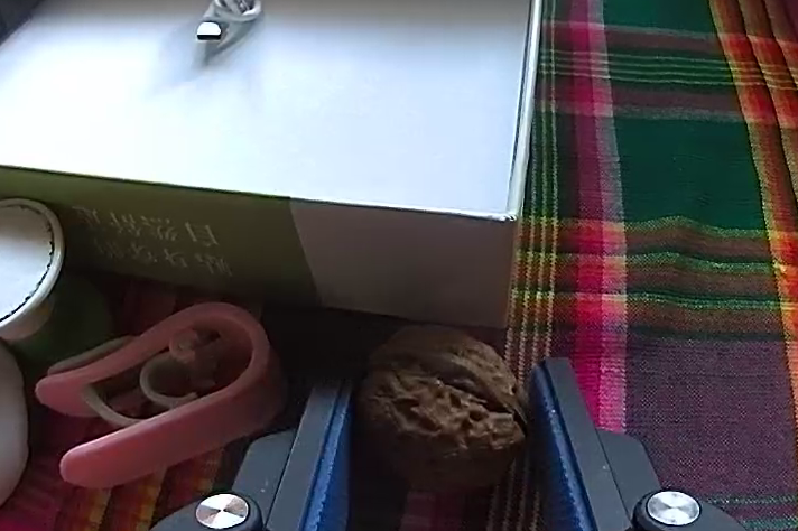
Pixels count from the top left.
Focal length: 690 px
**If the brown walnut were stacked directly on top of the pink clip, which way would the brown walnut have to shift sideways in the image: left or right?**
left

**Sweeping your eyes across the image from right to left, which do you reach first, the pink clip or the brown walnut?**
the brown walnut

